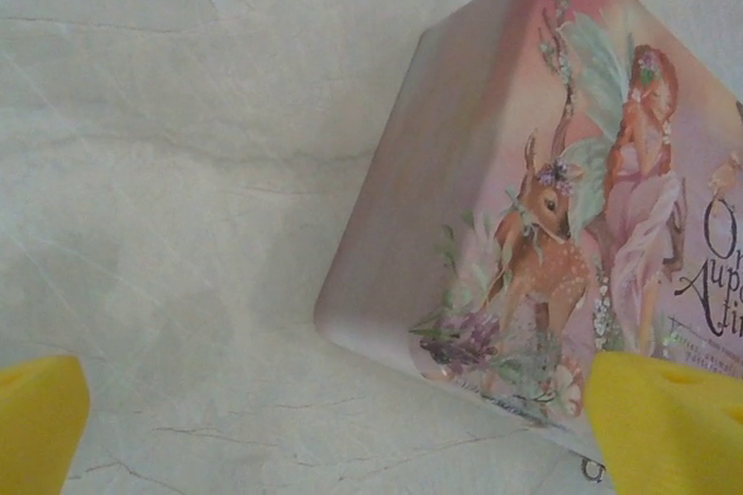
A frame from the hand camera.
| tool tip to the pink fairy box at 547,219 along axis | 3.0 inches |
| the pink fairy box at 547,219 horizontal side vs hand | right |
